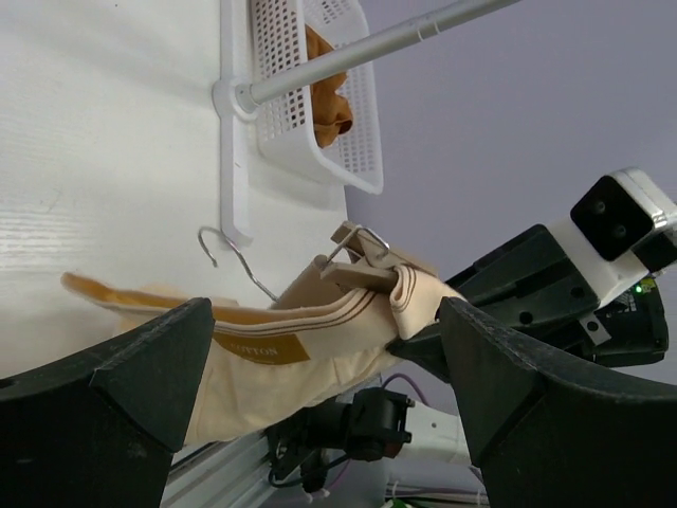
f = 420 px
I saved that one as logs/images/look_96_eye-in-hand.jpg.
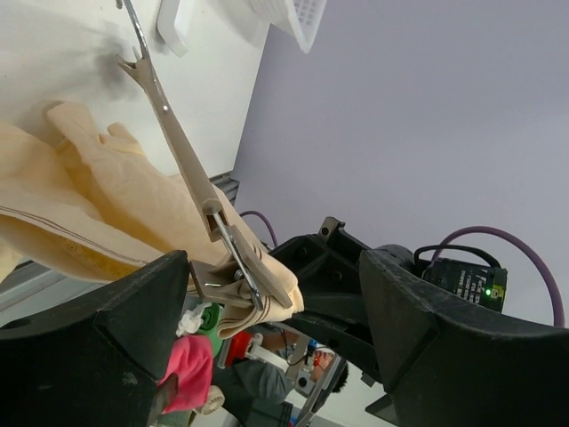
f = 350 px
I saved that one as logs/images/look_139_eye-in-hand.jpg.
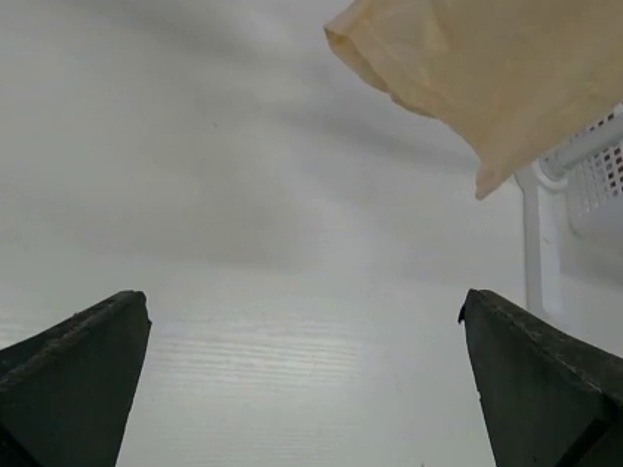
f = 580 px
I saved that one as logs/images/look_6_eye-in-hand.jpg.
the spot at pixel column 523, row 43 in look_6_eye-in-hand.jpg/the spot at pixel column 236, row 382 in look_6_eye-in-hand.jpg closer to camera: the spot at pixel column 523, row 43 in look_6_eye-in-hand.jpg
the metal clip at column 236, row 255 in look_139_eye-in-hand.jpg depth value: 16.3 centimetres
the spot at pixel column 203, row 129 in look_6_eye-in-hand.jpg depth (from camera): 45.4 centimetres
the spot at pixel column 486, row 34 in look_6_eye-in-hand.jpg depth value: 32.1 centimetres
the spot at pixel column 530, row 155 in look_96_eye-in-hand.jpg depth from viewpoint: 73.2 centimetres
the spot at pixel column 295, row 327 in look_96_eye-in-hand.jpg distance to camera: 18.7 centimetres
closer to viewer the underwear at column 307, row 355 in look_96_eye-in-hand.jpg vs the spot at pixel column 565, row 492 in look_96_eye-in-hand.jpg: the spot at pixel column 565, row 492 in look_96_eye-in-hand.jpg
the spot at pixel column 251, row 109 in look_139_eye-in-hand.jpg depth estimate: 77.4 centimetres
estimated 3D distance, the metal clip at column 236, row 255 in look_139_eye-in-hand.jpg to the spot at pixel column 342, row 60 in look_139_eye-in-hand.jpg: 66.8 centimetres
